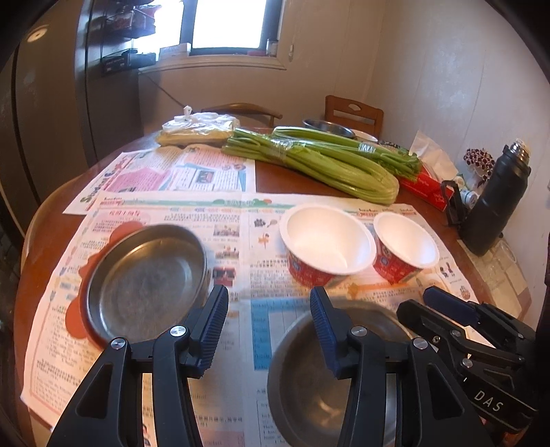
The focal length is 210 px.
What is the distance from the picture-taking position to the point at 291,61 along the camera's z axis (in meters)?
0.976

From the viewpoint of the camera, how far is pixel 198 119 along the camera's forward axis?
484 millimetres

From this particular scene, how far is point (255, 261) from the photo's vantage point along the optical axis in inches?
9.72

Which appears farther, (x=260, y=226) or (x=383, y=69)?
(x=383, y=69)

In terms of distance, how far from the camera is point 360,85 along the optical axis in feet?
3.695

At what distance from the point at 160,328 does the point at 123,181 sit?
1.083 ft

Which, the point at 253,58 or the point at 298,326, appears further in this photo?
the point at 253,58

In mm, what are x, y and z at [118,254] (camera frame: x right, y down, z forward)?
(-174, 22, 194)

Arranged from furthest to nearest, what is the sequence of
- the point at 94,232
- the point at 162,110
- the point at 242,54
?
1. the point at 162,110
2. the point at 242,54
3. the point at 94,232

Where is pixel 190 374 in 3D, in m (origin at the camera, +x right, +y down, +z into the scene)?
(-0.030, 0.052, 0.063)

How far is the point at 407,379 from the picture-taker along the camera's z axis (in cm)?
5.2

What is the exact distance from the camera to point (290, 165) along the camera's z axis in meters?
0.423

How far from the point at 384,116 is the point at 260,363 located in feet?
4.760

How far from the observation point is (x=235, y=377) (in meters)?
0.150

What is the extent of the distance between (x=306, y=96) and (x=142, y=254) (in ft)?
4.526

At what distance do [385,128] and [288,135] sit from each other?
956mm

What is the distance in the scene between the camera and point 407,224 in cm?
27.1

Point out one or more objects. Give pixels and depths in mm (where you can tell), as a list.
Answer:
- chair (354, 113): 1075 mm
- plastic bag (199, 127): 465 mm
- orange plate (77, 315)
- steel bowl (316, 382): 152 mm
- steel plate (144, 275): 188 mm
- black flask (498, 199)
